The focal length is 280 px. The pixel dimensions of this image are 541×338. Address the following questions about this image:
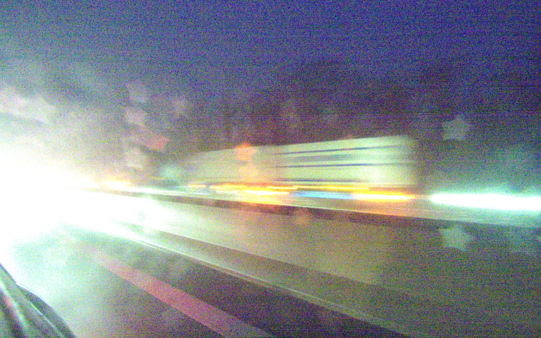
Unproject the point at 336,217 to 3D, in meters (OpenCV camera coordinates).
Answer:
(4.11, 2.87, 16.61)

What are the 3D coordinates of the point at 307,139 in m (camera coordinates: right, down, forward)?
(2.68, -1.81, 18.20)

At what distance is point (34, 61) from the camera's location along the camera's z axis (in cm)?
103

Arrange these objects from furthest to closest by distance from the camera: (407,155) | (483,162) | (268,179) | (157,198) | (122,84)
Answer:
(483,162) > (268,179) > (407,155) > (157,198) > (122,84)

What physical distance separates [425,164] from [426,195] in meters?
1.55

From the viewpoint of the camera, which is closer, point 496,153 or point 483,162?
point 496,153

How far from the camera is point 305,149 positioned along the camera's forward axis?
18.4m

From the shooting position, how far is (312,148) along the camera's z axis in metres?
18.0

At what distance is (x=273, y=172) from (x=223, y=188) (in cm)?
577

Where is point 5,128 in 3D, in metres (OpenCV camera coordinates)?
(-3.57, -0.53, 3.85)

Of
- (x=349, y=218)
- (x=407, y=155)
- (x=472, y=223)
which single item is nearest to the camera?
(x=472, y=223)

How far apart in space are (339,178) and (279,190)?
4764mm

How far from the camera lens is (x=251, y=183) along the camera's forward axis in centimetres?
2217

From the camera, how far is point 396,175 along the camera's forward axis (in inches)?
578

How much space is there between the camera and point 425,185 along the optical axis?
1406cm

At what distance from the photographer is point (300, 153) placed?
18.6 meters

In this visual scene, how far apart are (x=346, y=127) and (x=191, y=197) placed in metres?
11.2

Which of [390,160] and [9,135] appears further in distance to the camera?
[390,160]

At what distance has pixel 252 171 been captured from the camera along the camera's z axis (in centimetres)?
2146

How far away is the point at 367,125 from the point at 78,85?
15877mm

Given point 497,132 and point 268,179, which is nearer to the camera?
point 268,179

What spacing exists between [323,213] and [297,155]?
5469 mm

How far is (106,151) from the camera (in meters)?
2.15
